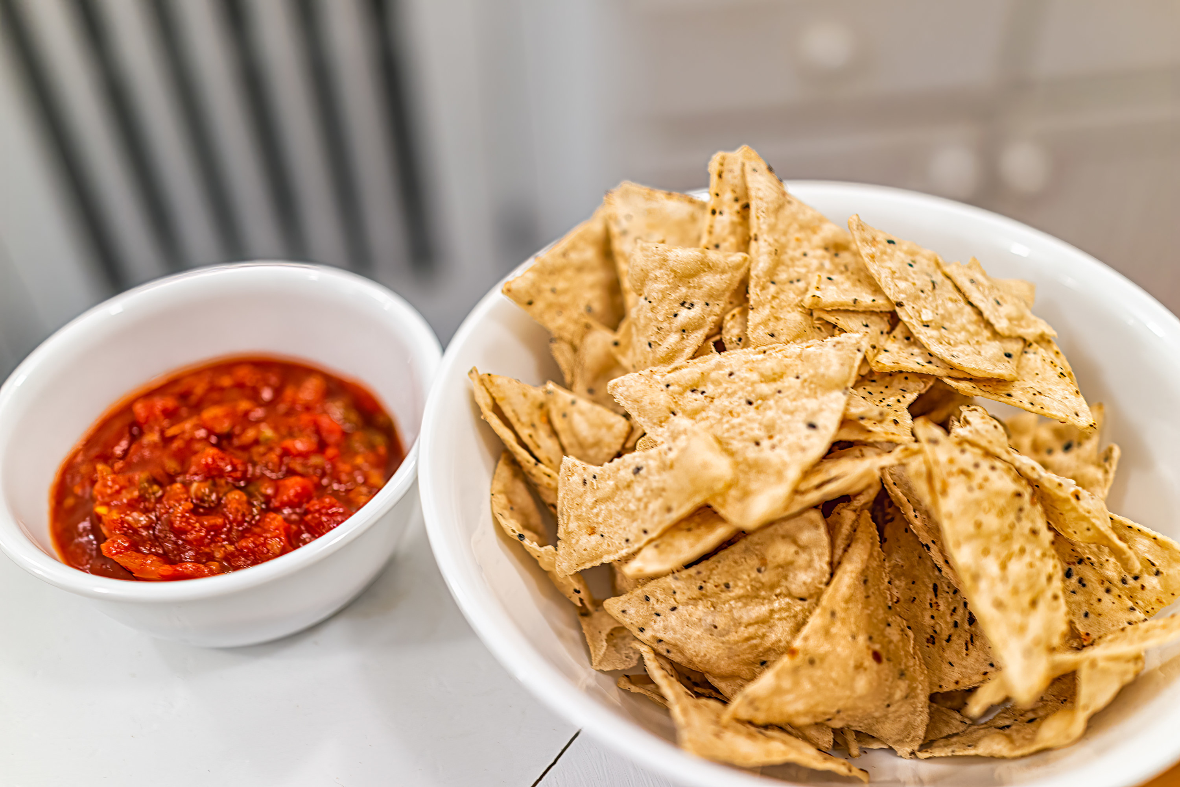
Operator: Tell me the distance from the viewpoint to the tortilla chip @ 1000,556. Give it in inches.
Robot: Roughly 10.6 in
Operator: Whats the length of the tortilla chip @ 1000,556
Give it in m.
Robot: Roughly 0.068 m
